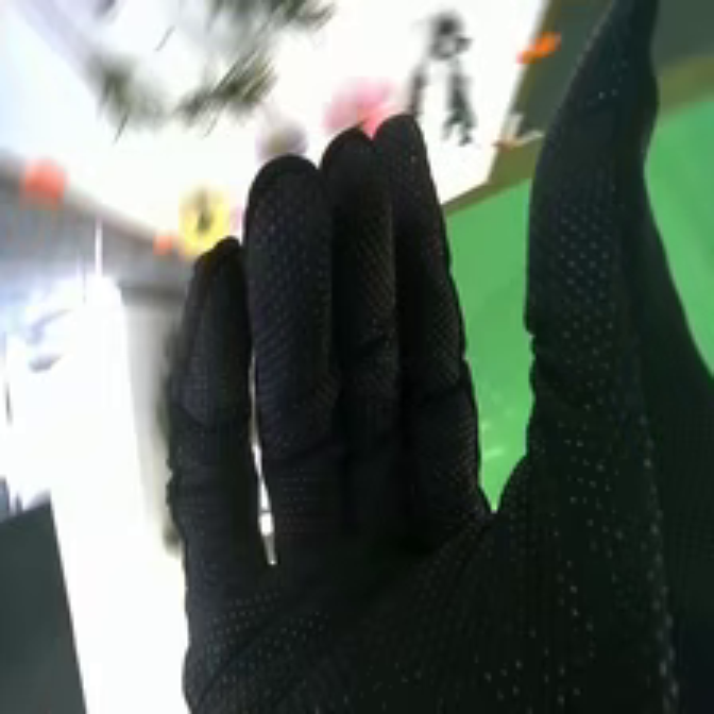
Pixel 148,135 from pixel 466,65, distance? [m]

About 0.207 meters

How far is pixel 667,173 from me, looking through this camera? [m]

About 1.060 meters

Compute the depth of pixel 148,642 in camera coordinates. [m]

About 2.661 meters

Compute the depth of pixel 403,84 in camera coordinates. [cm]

About 24.3 centimeters

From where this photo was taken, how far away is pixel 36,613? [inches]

About 23.9 inches

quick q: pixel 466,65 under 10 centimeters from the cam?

No

